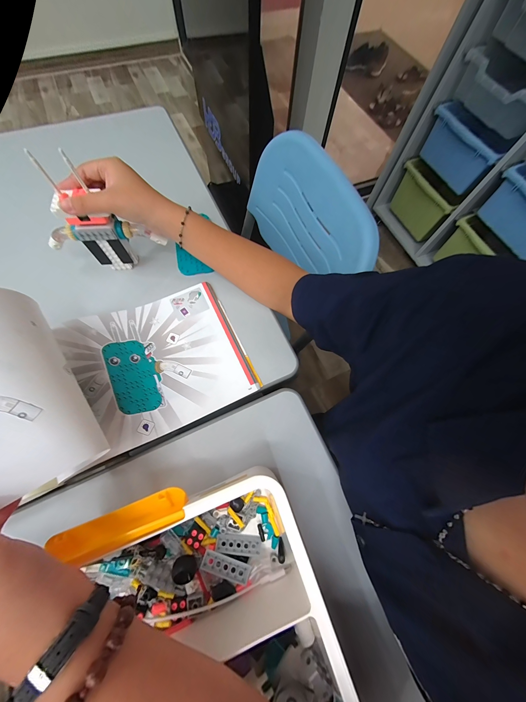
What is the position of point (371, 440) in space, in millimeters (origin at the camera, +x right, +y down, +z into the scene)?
(102, 83, 219)

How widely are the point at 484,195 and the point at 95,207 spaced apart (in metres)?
1.271

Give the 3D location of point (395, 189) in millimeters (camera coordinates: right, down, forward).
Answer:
(666, -813, 1179)

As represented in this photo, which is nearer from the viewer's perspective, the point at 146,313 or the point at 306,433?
the point at 306,433

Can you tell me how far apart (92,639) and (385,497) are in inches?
8.66

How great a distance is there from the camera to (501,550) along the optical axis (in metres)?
0.142

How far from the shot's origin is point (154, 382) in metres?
0.312

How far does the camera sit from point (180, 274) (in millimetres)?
380

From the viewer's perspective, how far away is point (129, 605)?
159mm

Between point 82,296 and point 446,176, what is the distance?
53.63 inches

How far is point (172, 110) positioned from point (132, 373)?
2240mm

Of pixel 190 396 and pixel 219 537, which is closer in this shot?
pixel 219 537

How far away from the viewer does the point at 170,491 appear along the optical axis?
222 millimetres

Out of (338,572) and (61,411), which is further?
(338,572)

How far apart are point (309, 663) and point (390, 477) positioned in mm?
181

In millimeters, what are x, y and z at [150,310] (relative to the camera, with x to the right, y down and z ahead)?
(-170, -61, 353)

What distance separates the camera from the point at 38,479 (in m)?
0.185

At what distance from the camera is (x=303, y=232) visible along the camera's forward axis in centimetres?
51.5

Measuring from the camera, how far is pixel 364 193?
1.448 metres

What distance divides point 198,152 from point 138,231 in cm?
152.7

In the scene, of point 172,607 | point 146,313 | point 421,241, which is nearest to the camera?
point 172,607

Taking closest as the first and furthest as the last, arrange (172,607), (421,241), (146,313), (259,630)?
1. (259,630)
2. (172,607)
3. (146,313)
4. (421,241)

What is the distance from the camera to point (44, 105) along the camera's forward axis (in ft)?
5.415
